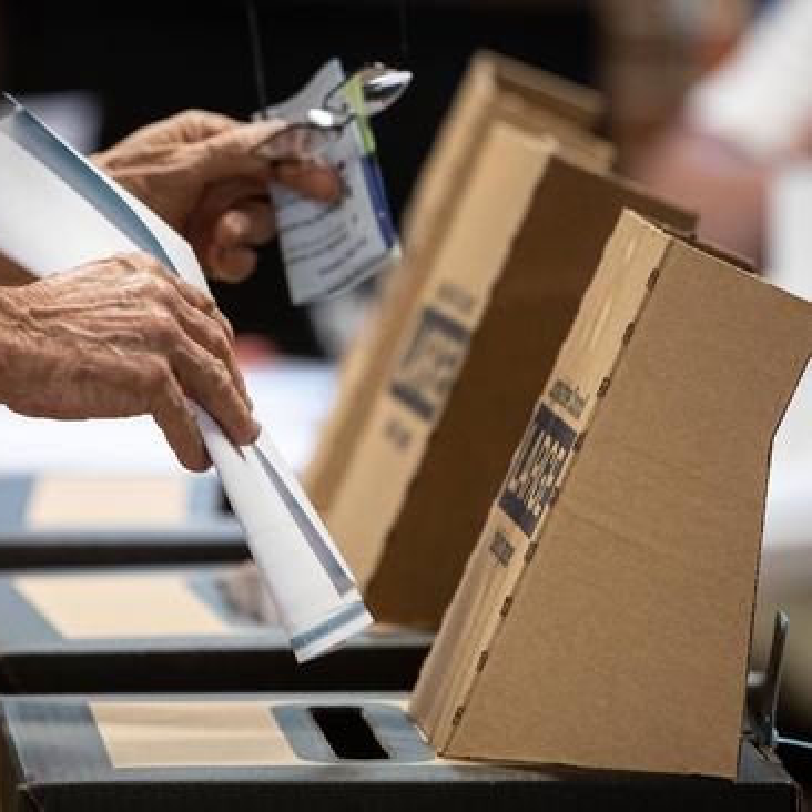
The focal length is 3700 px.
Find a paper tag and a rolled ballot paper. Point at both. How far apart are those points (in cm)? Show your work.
Paper tag: pixel (340, 222), depth ≈ 205.1 cm
Rolled ballot paper: pixel (103, 225), depth ≈ 183.2 cm
Difference across the image ≈ 13.3 cm
Depth difference = 205.1 - 183.2 = 21.9 cm
Total distance = √(difference across the image² + depth difference²) = √(13.3² + 21.9²) = 25.6 cm
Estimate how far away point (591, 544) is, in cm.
179.7
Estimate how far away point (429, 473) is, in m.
2.206
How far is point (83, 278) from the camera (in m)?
1.758
